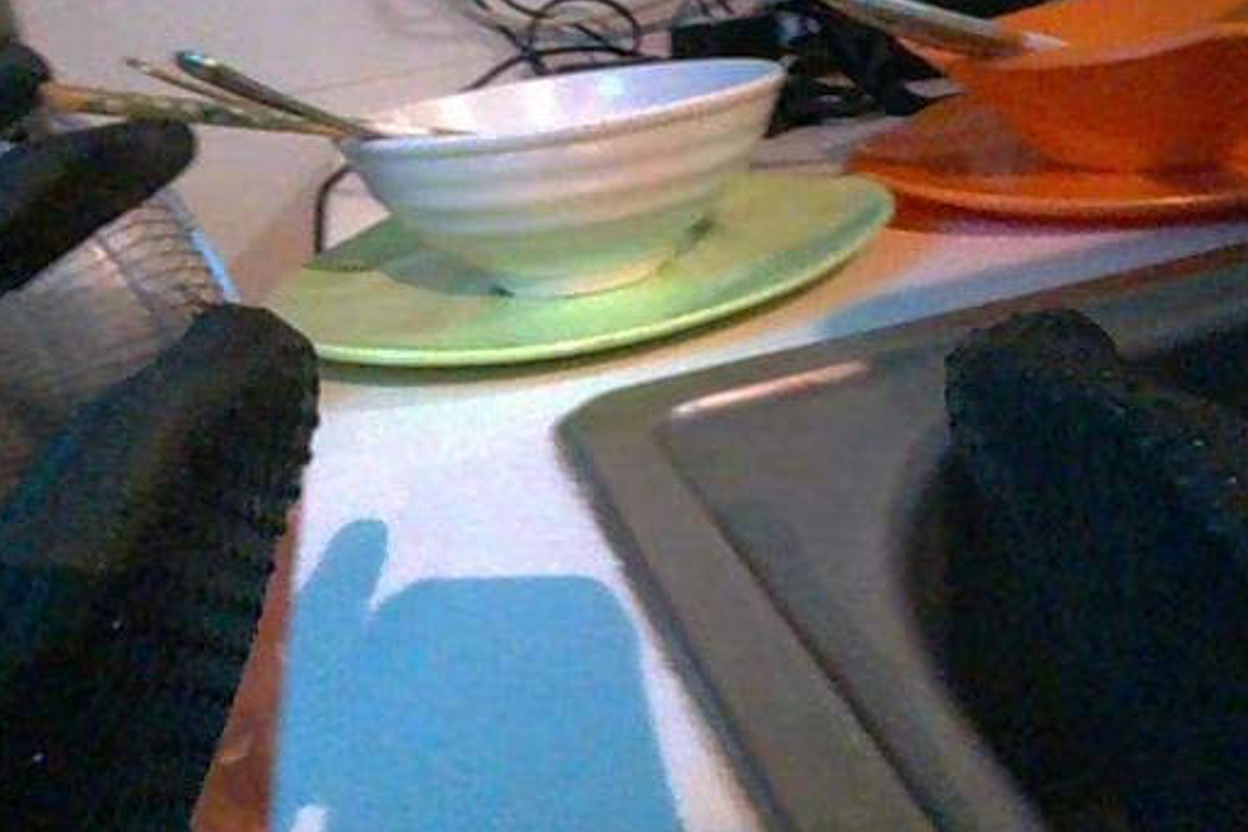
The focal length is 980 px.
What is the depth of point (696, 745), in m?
0.146
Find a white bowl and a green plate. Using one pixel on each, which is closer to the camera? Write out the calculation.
White bowl: at (580, 178), depth ~ 28.4 cm
Green plate: at (380, 302), depth ~ 36.6 cm
Comparison: 28.4 < 36.6
Answer: white bowl
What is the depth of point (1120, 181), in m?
0.374
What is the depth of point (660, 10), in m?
0.876
